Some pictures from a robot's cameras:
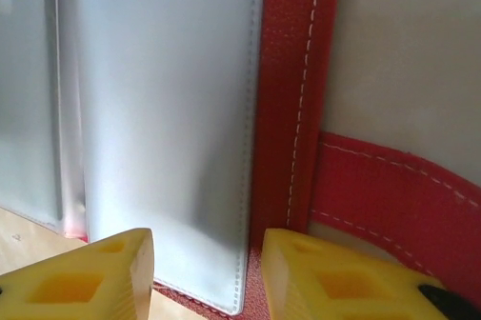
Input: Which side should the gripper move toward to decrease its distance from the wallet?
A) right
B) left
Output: B) left
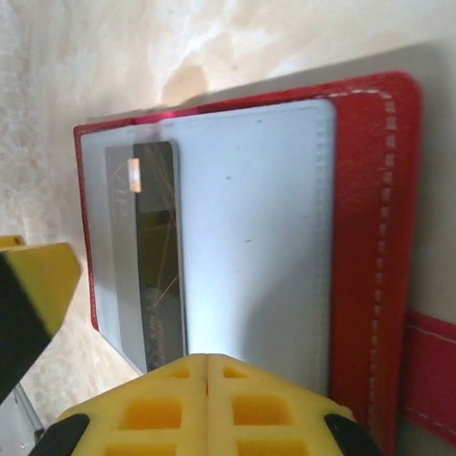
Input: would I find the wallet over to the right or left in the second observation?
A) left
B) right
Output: B) right
